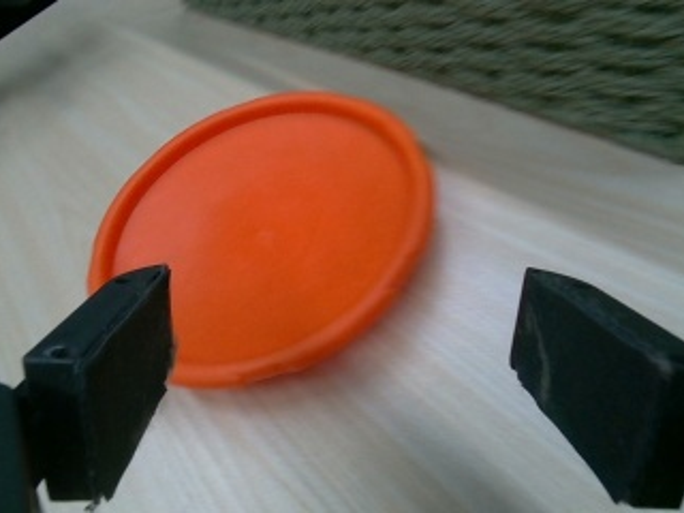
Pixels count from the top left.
Prompt: From where this photo was taken, how far away is pixel x=112, y=118?
Response: Roughly 30.8 centimeters.

Prompt: From this vantage point, how far off is pixel x=516, y=293?
Response: The camera is 16.5 centimeters from pixel x=516, y=293.

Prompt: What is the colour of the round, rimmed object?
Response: The round, rimmed object is orange.

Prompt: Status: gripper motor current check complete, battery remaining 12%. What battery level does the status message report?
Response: The status message reports a battery level of 12%.

Prompt: How much distance separates the camera from pixel x=531, y=482?
Response: Estimated at 13.3 centimeters.

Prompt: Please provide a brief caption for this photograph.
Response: Round object between gripper jaws on a surface

Prompt: Camera-to-disc located at x=272, y=229 range?
Response: Maybe 20.3 centimeters.

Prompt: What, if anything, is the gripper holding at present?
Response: The gripper does not appear to be holding anything, as its jaws are open.

